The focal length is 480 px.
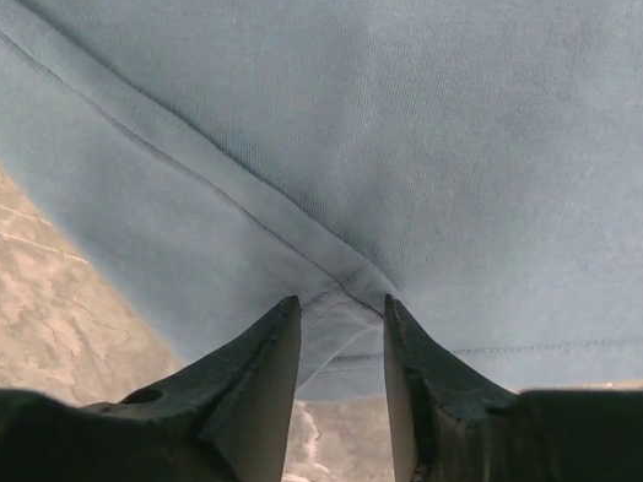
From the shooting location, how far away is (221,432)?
73mm

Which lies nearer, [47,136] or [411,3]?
[411,3]

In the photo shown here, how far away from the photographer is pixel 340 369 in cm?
18.2

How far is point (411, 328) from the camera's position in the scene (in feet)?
0.368

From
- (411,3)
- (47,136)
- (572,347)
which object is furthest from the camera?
(572,347)

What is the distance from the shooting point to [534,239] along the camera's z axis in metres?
0.144

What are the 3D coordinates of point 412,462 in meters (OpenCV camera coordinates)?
(0.015, 0.037, 0.078)

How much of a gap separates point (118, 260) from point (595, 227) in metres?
0.146

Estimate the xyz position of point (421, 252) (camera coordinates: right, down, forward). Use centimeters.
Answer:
(3.1, 0.3, 14.8)

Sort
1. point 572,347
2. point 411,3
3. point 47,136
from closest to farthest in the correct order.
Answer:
point 411,3, point 47,136, point 572,347

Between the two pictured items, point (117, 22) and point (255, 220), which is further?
point (255, 220)

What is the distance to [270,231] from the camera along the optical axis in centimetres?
14.4

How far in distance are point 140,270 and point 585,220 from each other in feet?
0.449

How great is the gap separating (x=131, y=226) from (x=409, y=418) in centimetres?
10.0

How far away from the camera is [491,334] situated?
0.555 ft

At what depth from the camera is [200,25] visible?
110 mm

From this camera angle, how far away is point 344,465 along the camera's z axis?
0.745ft

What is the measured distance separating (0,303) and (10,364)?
1.26 inches

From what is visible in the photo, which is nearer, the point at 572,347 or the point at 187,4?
the point at 187,4

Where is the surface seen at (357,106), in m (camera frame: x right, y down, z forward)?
(0.009, -0.034, 0.120)

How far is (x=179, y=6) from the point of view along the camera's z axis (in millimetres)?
108

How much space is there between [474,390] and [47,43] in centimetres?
11.6

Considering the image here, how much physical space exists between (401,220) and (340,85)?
0.144ft
